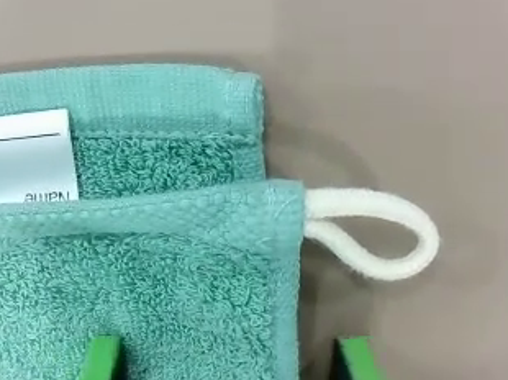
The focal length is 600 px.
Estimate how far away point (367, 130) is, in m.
0.134
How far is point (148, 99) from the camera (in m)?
0.134
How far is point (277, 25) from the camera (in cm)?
12.9
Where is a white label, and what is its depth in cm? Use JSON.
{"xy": [17, 158], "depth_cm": 14.0}
